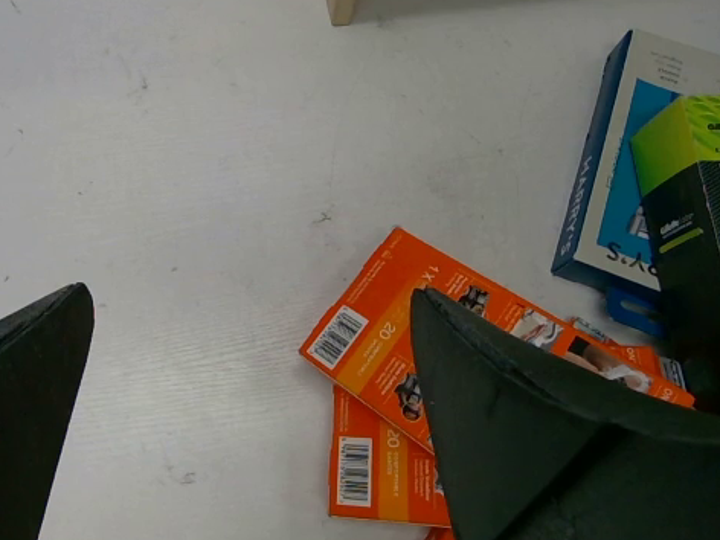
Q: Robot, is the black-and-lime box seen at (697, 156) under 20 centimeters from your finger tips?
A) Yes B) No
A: B)
